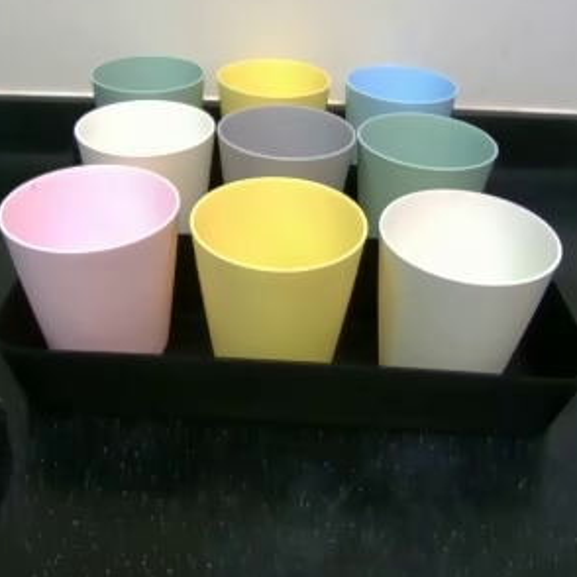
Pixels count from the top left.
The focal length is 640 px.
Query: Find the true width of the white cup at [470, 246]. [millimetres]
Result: approximately 65mm
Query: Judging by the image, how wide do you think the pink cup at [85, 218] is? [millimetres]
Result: approximately 66mm
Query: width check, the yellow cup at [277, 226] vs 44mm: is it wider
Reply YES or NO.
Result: YES
